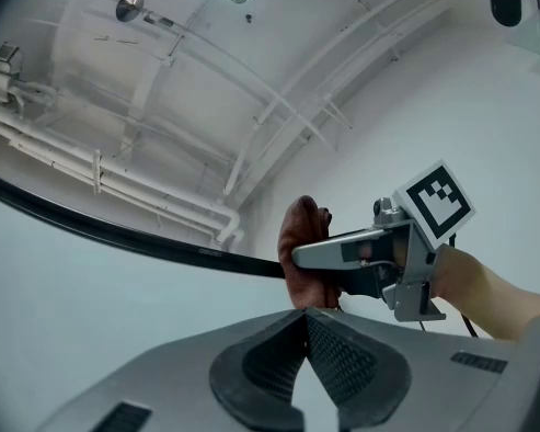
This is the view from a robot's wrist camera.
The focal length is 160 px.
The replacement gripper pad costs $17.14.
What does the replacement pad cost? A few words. $17.14
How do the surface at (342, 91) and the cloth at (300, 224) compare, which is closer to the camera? Looks like the cloth at (300, 224).
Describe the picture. A wide-angle view from a gripper shows another gripper with a black-and-white marker by a soft reddish-brown object, in a room with white walls and ceiling pipes.
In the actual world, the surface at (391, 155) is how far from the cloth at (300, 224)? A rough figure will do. Looks like 1.18 m.
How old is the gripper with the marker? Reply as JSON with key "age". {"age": "can't tell from the photo"}
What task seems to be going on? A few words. Handling a soft brown item with grippers
